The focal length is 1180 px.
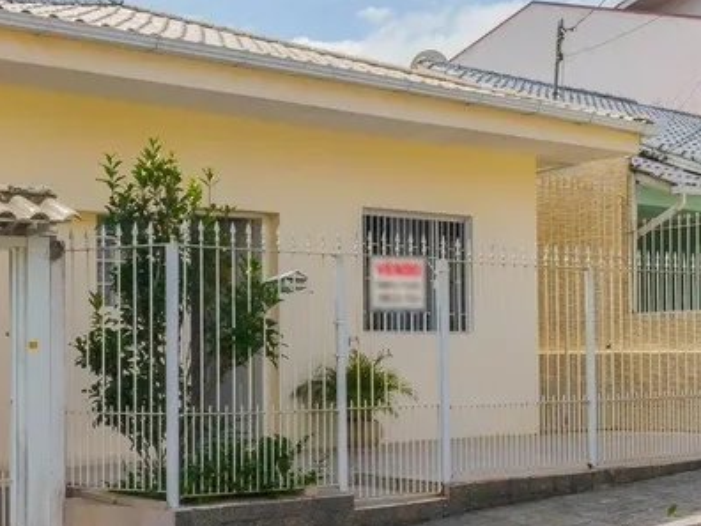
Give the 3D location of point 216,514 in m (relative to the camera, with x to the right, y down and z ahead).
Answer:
(-0.87, 1.64, 7.61)

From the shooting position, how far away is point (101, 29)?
865 centimetres

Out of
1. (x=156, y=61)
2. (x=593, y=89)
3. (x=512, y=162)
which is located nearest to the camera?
(x=156, y=61)

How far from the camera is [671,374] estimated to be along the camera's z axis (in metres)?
11.3

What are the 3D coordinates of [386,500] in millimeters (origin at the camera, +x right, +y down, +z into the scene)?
(267, 1764, 8740)

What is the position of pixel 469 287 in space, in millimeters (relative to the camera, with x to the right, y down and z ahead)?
(1197, 255, 12041)

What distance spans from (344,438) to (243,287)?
4.40ft

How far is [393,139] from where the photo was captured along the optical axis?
38.4 ft

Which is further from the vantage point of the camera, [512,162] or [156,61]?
[512,162]

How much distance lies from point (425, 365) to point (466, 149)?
7.72 ft

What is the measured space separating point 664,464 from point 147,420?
5.16m

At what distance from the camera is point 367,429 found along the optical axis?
9063mm

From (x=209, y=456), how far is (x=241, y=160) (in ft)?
11.6

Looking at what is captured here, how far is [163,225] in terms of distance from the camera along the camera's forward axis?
7.87 metres

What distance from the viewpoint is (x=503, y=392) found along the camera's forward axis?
12109mm

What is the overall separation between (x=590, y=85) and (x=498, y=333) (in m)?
13.8

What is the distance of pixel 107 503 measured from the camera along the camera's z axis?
7.58 m

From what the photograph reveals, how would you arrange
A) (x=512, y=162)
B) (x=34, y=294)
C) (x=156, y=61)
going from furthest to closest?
(x=512, y=162) > (x=156, y=61) > (x=34, y=294)

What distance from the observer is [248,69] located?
31.9 feet

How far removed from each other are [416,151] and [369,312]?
1.86 meters

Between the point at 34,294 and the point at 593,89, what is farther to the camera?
the point at 593,89

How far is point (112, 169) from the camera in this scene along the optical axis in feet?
26.0

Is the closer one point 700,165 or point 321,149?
point 321,149
